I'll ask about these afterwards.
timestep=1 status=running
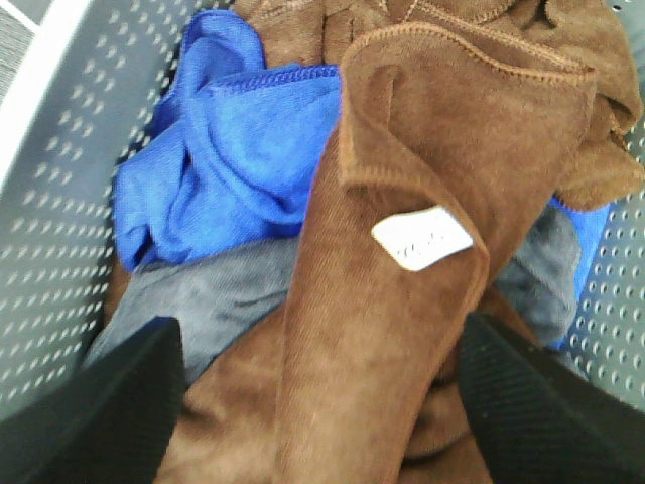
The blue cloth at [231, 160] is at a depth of 23.8 centimetres.
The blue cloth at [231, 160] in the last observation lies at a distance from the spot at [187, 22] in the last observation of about 7.2 centimetres.
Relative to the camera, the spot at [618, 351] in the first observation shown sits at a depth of 23.4 centimetres.
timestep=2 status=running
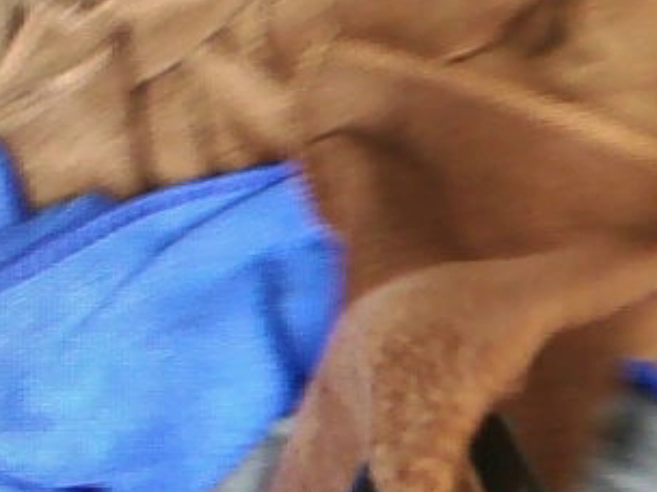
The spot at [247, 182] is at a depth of 28.1 centimetres.
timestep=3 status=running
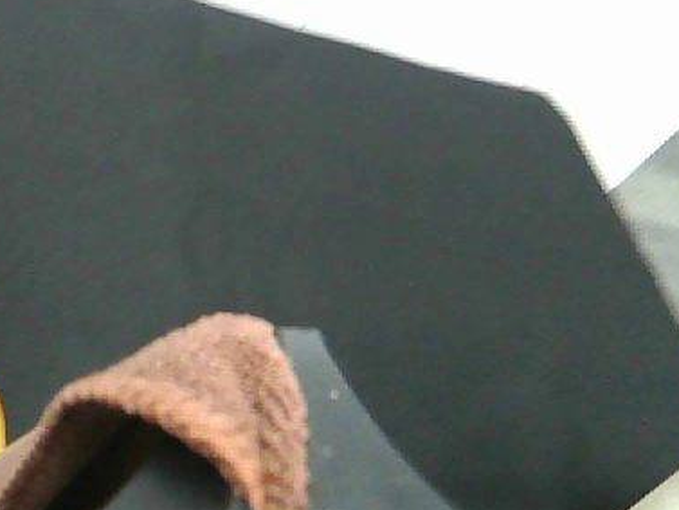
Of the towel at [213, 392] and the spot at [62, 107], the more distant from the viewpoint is the spot at [62, 107].
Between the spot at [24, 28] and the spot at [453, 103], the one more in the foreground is the spot at [24, 28].
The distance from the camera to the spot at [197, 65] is 97.9 centimetres.
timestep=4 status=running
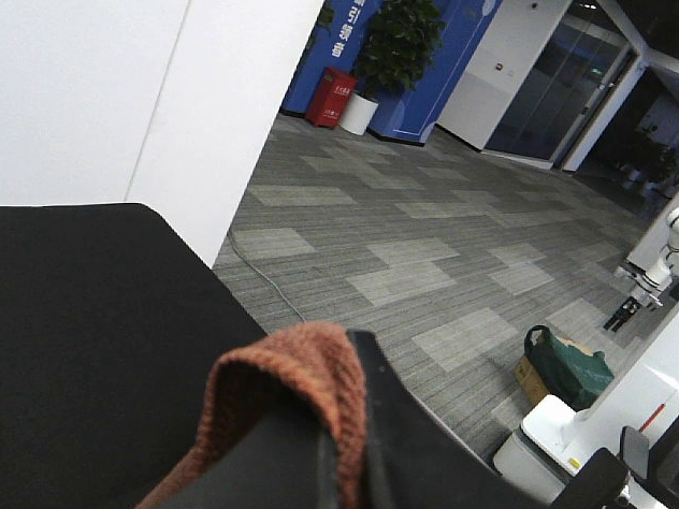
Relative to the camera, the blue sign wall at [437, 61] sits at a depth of 579.2 centimetres.
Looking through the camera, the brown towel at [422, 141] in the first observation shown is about 23.2 centimetres away.
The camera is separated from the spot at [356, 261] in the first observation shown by 21.0 centimetres.
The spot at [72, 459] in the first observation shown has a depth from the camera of 6.8 centimetres.
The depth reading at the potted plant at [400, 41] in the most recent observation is 520.3 centimetres.
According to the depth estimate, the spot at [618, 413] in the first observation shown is 7.7 centimetres from the camera.
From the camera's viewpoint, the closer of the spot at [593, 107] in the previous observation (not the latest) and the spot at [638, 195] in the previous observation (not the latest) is the spot at [593, 107] in the previous observation (not the latest).
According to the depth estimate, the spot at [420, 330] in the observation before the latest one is 90.1 centimetres from the camera.
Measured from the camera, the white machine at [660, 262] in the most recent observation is 179.1 centimetres away.
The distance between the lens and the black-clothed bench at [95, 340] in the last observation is 82.6 centimetres.
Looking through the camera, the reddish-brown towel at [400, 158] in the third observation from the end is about 27.1 centimetres away.
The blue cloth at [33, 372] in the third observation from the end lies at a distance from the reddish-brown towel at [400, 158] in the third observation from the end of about 10.2 centimetres.
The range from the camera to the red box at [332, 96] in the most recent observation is 520.4 centimetres.
